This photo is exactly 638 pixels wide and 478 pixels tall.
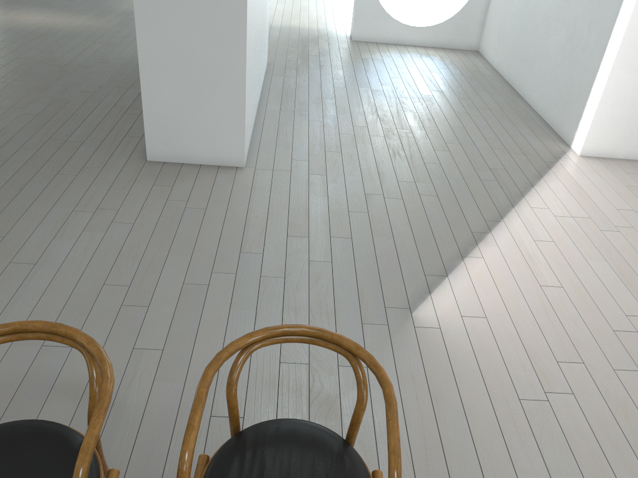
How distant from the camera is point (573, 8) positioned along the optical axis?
16.4 ft

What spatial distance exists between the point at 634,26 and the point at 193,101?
3345mm

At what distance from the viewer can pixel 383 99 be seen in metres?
5.55

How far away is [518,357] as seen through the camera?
2647 mm

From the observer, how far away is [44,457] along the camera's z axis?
58.4 inches

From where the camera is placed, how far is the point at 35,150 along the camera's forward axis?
3983 millimetres

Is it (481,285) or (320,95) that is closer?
(481,285)

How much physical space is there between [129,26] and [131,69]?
177cm

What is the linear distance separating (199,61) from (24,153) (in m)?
1.46

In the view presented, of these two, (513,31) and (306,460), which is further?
(513,31)

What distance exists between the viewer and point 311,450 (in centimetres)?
157

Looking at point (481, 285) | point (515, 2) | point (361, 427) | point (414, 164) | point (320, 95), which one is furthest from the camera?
point (515, 2)

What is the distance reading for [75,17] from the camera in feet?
23.7

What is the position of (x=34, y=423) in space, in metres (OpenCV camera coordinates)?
(-0.80, 0.52, 1.57)

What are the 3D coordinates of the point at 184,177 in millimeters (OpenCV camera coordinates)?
(-933, -431, 3842)

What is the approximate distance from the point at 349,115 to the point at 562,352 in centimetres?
305

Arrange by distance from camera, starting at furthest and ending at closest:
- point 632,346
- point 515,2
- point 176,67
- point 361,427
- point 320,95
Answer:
point 515,2 > point 320,95 > point 176,67 > point 632,346 > point 361,427

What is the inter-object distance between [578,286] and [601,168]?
6.10ft

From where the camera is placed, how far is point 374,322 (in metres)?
2.76

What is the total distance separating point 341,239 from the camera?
3.36m

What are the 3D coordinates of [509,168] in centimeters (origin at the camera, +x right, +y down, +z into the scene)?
(152, -57, 442)

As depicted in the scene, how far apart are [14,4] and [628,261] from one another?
26.4 ft
